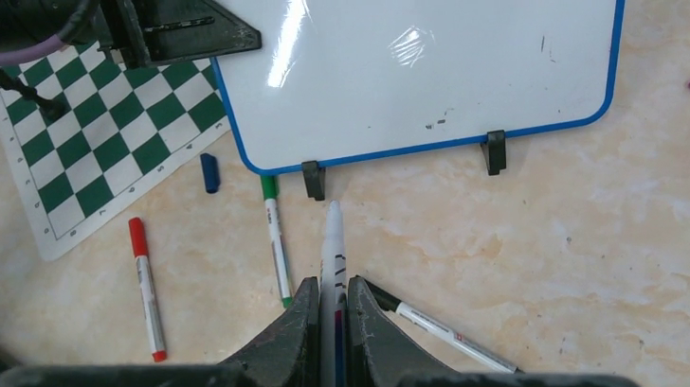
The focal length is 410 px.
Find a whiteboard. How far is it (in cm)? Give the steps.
Position in the image: (422, 66)
Edges: (220, 87), (612, 87)
Size in the image = 612 − 220 = 392 px
Physical size ≈ 30.2 cm
Distance = focal length × physical size / size in the image = 410 × 30.2 / 392 = 31.6 cm
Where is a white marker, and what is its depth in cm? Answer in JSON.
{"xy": [334, 250], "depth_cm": 16.2}
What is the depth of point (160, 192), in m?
0.41
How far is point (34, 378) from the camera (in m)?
0.03
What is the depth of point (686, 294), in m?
0.28
